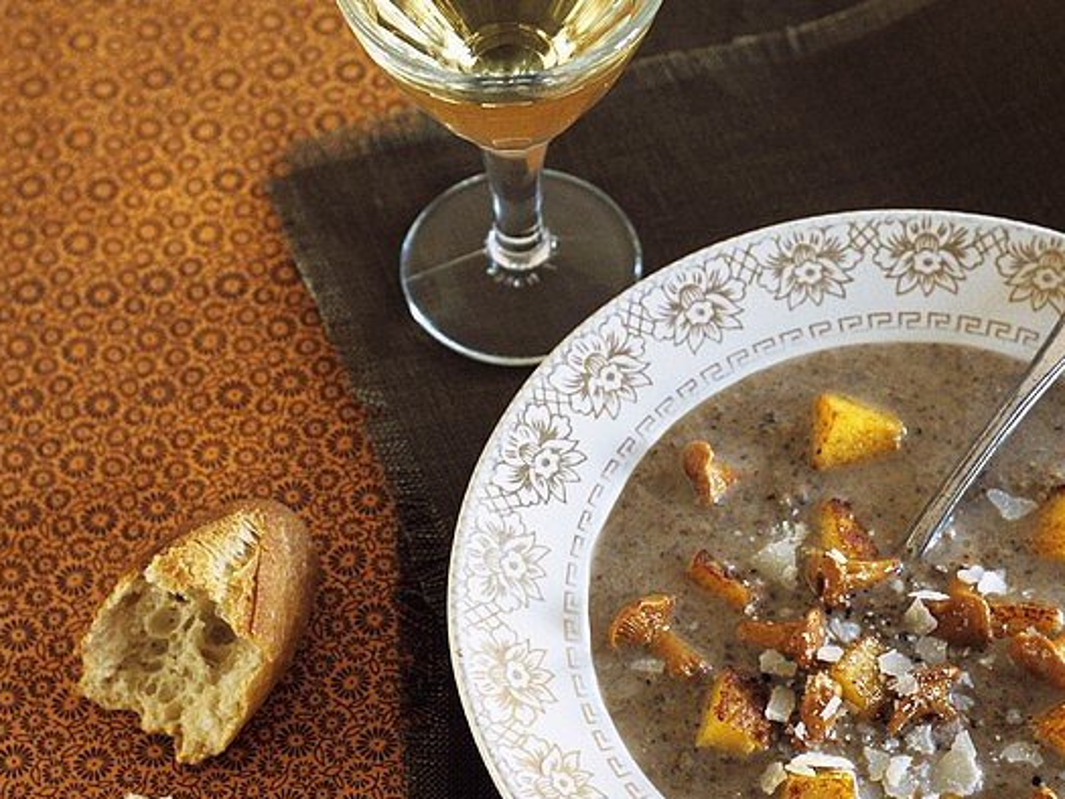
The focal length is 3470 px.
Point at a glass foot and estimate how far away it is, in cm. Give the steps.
Position in the image: (516, 299)
Edge pixels: (406, 293), (637, 244)
Size in pixels = √((637 − 406)² + (293 − 244)²) = 236 px
True size ≈ 6.2 cm
Distance from the camera = focal length × true size / size in pixels = 3470 × 6.2 / 236 = 91.2 cm
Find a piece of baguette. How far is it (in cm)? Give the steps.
Position in the image: (203, 627)
Edge pixels: (134, 710), (297, 520)
Size in pixels = √((297 − 134)² + (710 − 520)²) = 250 px
True size ≈ 5.9 cm
Distance from the camera = focal length × true size / size in pixels = 3470 × 5.9 / 250 = 81.9 cm
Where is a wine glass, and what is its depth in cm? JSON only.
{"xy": [504, 63], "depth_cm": 86.7}
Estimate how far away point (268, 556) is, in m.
0.82
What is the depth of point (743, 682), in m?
0.79
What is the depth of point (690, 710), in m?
0.79
